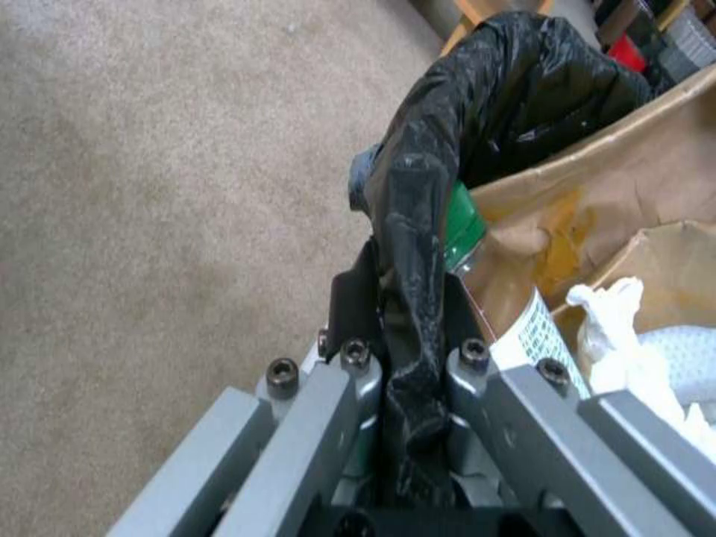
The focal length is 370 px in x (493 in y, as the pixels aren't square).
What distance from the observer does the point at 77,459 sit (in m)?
0.351

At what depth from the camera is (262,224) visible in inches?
22.10

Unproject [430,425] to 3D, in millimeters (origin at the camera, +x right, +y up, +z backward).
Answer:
(17, -27, -84)

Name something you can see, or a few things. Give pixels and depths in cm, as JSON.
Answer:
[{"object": "black bag", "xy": [477, 112], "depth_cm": 13.8}]

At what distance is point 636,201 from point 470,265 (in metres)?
0.080

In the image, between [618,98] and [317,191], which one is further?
[317,191]

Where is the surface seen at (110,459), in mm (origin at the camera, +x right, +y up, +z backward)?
(-249, -145, -364)

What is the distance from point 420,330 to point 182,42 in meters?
0.695

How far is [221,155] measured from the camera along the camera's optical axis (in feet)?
1.882

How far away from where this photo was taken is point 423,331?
0.089 meters

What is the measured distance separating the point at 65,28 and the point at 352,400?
0.678m

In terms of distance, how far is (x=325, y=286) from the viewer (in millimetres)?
573

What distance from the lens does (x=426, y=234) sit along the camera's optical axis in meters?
0.097

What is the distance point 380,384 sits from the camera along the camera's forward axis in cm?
9.0

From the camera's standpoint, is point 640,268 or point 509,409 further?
point 640,268

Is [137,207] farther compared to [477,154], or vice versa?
[137,207]

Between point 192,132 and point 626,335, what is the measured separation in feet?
1.911

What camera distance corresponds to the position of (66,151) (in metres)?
0.459
